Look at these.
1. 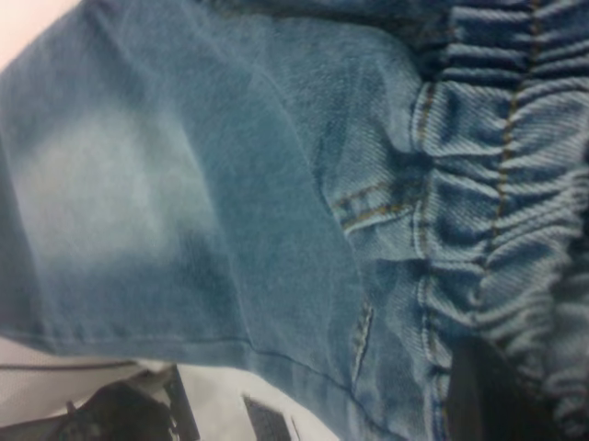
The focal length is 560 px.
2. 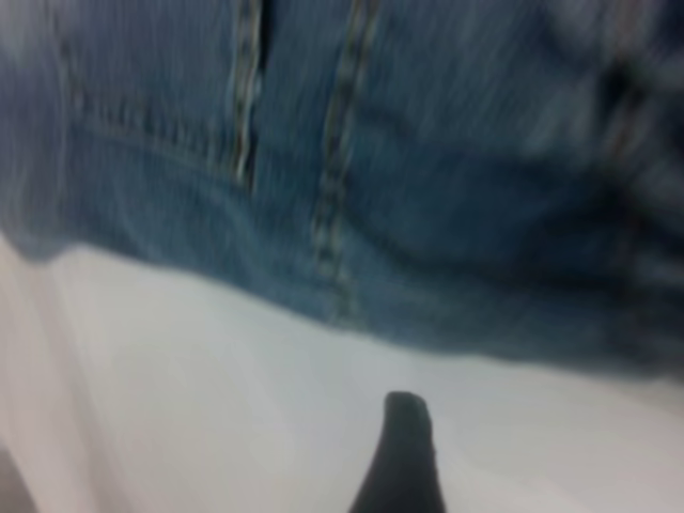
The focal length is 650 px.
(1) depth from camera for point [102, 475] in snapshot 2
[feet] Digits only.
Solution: 1.6
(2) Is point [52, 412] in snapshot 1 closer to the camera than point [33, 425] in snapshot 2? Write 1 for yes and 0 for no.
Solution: 0
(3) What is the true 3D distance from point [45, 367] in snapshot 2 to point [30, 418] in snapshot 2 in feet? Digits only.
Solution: 0.4
